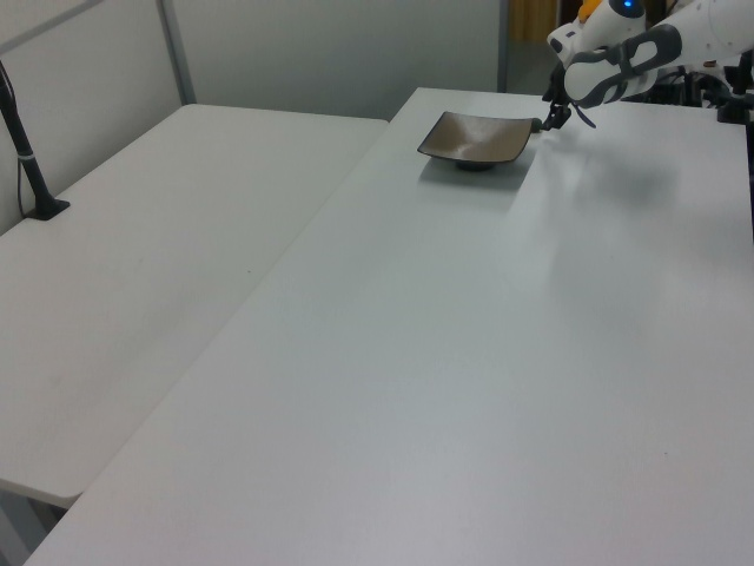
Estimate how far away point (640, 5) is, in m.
1.319
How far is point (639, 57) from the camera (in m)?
1.194
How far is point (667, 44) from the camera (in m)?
1.149
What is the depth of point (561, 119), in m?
1.538
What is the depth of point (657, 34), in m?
1.156
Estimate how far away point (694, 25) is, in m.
1.122
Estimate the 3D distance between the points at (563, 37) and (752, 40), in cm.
43.9
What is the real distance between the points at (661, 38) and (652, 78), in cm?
19.0
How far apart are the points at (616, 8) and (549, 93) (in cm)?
33.3
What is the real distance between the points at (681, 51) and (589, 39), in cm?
25.5
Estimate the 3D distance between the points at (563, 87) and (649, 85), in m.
0.198
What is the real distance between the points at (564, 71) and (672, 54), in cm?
34.1
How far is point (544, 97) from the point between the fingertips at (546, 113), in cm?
4.0
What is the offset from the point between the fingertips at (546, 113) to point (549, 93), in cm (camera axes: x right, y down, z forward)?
0.6, -4.4, -0.7
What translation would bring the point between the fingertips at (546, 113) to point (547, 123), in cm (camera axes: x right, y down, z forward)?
-0.6, 3.0, -3.8
